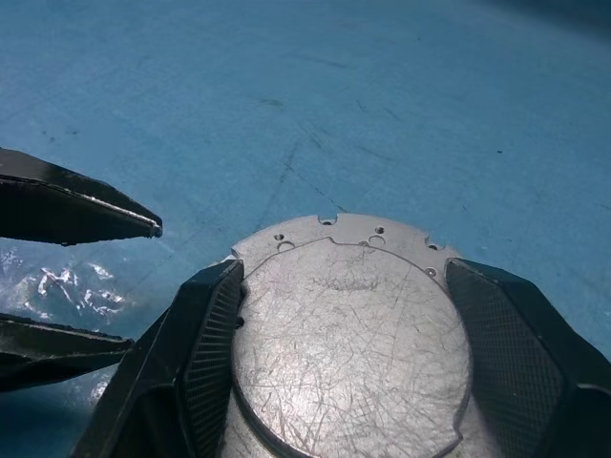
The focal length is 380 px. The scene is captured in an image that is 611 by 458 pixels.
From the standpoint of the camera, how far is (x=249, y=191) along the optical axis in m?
0.18

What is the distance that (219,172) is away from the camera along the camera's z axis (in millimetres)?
185

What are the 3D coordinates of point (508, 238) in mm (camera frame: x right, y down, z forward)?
(96, 3, 172)

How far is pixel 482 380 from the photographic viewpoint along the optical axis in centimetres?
8.2

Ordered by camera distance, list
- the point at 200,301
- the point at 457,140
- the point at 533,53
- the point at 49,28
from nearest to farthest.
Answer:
1. the point at 200,301
2. the point at 457,140
3. the point at 49,28
4. the point at 533,53

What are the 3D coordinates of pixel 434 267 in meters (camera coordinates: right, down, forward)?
(0.039, 0.011, 0.108)

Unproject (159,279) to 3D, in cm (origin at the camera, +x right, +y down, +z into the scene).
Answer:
(-5.4, 1.9, 14.4)

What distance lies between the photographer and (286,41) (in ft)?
0.90

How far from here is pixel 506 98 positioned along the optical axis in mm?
247

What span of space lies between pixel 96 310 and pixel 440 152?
18.3 centimetres

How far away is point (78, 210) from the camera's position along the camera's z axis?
0.09 m

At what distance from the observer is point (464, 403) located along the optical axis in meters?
0.08

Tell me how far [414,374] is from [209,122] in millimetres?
173

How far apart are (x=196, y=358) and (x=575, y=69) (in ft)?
1.13

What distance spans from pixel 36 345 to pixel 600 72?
37.5cm

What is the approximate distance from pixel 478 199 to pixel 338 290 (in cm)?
12.2

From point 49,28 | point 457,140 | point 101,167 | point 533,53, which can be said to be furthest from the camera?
point 533,53

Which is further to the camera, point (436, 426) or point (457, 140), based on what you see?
point (457, 140)

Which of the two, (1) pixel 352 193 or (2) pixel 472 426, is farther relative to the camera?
(1) pixel 352 193

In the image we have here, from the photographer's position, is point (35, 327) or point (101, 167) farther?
point (101, 167)

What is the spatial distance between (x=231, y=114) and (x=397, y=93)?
108 millimetres

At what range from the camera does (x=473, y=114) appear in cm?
23.2

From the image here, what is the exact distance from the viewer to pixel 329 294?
0.320 ft
